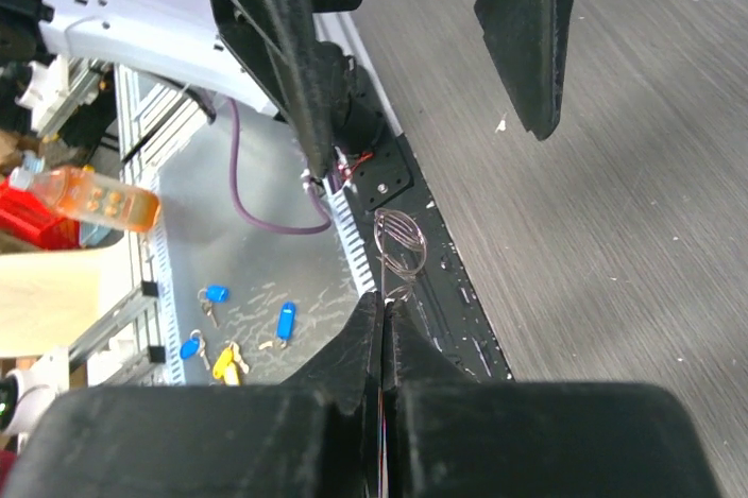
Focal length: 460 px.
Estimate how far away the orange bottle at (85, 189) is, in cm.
71.3
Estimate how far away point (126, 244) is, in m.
0.857
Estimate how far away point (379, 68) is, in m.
0.590
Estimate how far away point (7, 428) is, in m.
0.771
